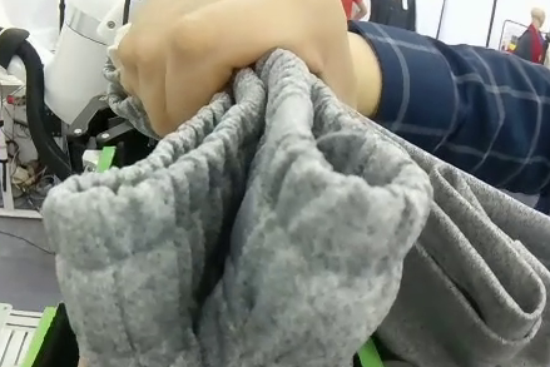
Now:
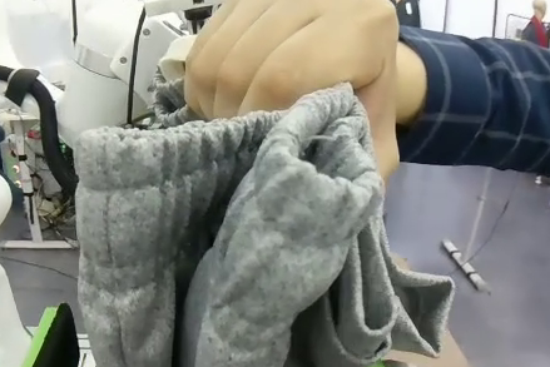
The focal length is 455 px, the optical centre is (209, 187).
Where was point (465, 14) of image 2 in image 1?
[461, 15]
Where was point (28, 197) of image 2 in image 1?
[2, 163]
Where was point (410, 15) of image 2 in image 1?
[405, 11]
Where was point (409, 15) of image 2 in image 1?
[404, 10]
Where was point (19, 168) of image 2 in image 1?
out of view
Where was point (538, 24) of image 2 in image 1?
[534, 33]
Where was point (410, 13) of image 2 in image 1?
[406, 8]
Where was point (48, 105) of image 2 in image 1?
moved
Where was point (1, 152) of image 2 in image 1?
out of view
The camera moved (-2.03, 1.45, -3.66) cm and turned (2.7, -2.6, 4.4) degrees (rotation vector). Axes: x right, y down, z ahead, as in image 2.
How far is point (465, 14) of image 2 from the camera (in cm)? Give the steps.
Same point in image 1: (461, 15)
Lens distortion: too large to triangulate
Depth: about 455.1 cm
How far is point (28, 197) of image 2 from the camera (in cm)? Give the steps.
Same point in image 1: (2, 163)
Lens distortion: too large to triangulate
Depth: about 257.8 cm
